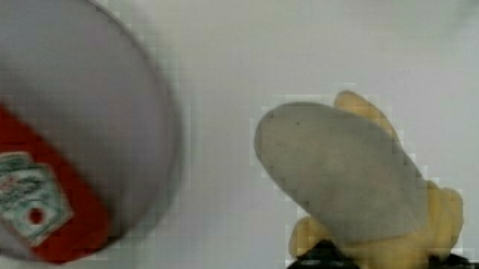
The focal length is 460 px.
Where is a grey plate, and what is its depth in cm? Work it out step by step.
Pixel: (56, 58)
Edge pixels: (33, 127), (132, 40)
Span in the image = √((132 − 33)² + (127 − 40)²) = 132 px
Physical span ≈ 10.8 cm
Depth = focal length × physical span ÷ span in the image = 460 × 10.8 ÷ 132 = 37.6 cm
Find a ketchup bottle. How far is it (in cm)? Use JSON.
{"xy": [31, 188], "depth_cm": 33.6}
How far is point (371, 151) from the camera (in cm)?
16.2
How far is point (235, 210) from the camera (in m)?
0.40
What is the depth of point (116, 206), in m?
0.39
